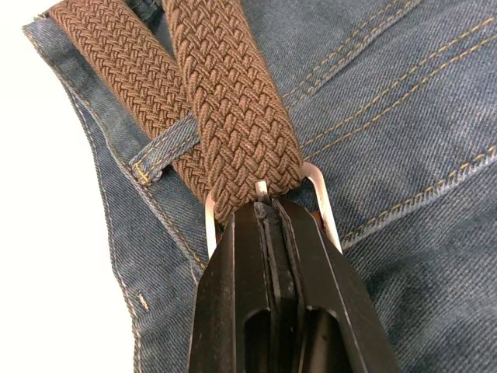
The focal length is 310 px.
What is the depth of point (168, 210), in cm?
11.2
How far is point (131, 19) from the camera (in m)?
0.13
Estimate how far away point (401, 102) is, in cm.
9.7
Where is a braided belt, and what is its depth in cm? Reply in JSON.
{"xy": [220, 81], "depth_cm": 9.6}
